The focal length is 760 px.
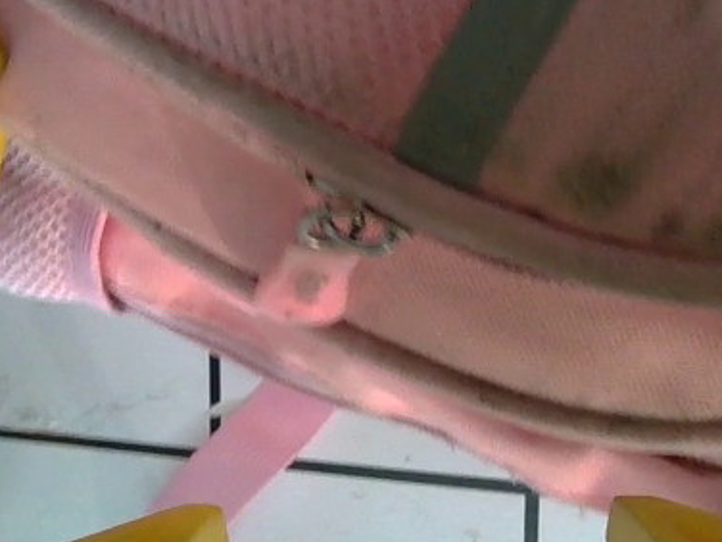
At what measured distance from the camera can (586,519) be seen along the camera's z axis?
8.19 inches

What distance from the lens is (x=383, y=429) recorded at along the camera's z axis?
0.225 meters

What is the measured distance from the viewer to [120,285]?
0.187 meters

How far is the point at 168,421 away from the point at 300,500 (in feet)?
0.166

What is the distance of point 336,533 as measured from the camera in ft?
0.763

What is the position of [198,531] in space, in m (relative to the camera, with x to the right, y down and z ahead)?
(-0.018, 0.028, 0.084)

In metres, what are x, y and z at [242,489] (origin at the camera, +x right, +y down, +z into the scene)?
(-0.037, 0.069, 0.241)

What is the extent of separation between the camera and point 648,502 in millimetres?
86

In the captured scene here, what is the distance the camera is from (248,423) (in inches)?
9.35

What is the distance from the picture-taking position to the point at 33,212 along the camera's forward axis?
0.605ft

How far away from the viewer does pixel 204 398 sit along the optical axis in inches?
9.57

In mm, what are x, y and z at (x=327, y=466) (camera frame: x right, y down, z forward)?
(-10, 59, 232)

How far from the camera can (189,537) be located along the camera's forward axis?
82 mm
